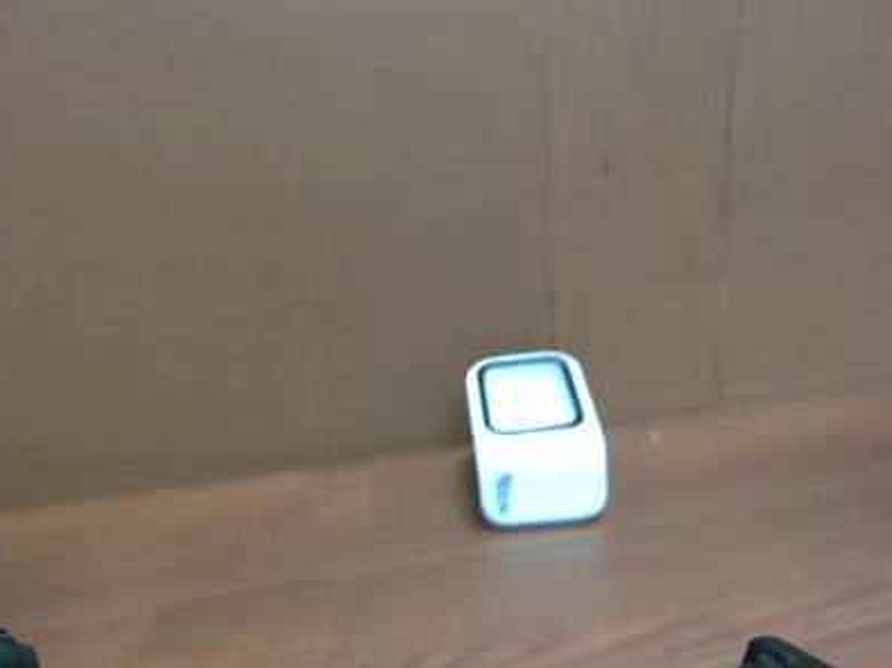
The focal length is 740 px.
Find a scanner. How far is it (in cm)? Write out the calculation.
Pixel: (539, 438)
Opposite edges: (473, 446), (604, 432)
Size in the image = √((604 - 473)² + (446 - 432)²) = 132 px
Physical size ≈ 9.1 cm
Depth = focal length · physical size / size in the image = 740 · 9.1 / 132 = 51.0 cm
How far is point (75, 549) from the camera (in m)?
0.581
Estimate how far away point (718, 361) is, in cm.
64.5
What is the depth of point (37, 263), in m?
0.604
